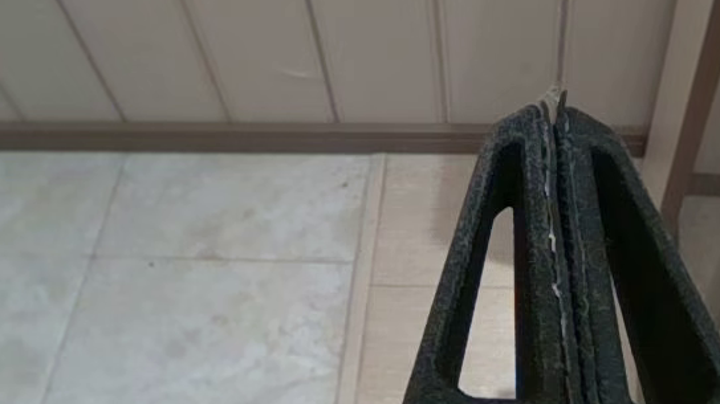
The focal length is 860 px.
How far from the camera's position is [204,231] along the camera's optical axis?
0.971 meters

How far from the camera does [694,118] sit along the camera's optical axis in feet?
2.461

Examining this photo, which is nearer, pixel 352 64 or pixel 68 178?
pixel 352 64

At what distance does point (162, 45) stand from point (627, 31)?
1.558 ft

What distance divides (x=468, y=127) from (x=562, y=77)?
0.438 ft

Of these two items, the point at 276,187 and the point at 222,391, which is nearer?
the point at 222,391

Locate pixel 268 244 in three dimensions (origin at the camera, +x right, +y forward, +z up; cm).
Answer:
(-9.5, 95.3, -4.5)

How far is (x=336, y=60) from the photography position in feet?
2.954

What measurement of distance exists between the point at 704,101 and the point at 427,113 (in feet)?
1.048

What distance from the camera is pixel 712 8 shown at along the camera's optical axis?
64.5 centimetres

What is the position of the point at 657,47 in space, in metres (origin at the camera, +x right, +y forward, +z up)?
(0.298, 0.822, 0.156)

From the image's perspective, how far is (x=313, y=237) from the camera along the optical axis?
950 mm

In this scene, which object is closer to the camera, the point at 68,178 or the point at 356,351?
the point at 356,351

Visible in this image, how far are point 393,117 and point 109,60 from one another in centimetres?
30.6

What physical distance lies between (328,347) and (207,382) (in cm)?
12.1

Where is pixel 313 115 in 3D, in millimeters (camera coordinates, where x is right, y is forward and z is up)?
(-49, 980, 98)

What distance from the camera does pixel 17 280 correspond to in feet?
3.183

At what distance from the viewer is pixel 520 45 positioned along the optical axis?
847 mm

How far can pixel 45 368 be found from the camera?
90.7 centimetres

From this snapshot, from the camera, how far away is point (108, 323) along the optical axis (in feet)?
3.032

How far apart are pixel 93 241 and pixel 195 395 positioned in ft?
0.741
